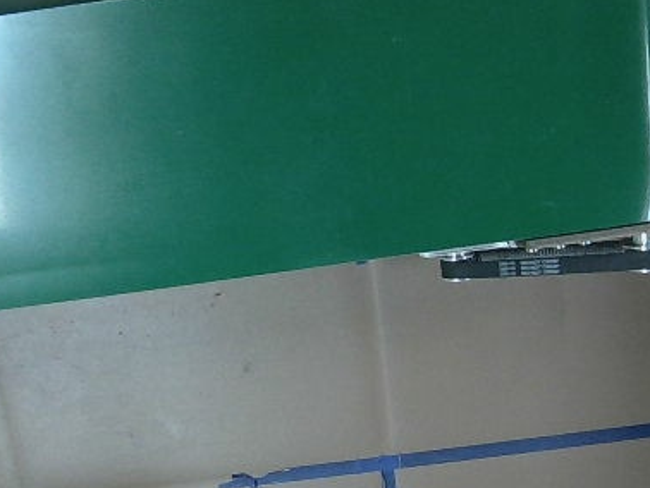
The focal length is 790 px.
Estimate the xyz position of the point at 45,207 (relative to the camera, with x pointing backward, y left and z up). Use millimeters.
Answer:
(-417, 145, 19)

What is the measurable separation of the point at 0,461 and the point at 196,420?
0.436 ft

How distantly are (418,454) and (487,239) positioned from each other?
182 millimetres

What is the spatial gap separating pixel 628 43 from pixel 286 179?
18.7 cm

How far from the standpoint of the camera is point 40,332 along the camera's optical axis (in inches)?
20.06

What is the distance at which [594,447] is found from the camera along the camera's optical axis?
0.53 meters

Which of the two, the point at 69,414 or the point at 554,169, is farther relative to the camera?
the point at 69,414

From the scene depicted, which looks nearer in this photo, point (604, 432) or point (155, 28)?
point (155, 28)

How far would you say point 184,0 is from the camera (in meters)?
0.39

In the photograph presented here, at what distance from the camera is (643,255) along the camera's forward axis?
1.411 ft

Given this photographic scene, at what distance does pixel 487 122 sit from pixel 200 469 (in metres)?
0.30

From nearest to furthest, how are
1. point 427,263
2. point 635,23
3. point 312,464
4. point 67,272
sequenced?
point 635,23, point 67,272, point 427,263, point 312,464

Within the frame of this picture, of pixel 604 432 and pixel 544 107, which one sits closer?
pixel 544 107

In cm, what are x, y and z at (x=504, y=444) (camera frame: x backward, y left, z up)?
(-52.8, -12.0, -13.4)

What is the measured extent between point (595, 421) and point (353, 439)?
16.1 centimetres

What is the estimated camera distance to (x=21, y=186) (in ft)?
1.36

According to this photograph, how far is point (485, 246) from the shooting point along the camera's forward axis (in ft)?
1.39

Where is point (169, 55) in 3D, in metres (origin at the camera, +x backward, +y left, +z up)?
(-0.399, 0.078, 0.094)

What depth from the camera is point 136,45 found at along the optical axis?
0.40 metres

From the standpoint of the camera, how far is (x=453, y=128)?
16.03 inches

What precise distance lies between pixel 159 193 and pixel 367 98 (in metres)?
0.12

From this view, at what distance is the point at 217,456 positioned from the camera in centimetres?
53.0

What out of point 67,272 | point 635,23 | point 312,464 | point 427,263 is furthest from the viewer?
point 312,464
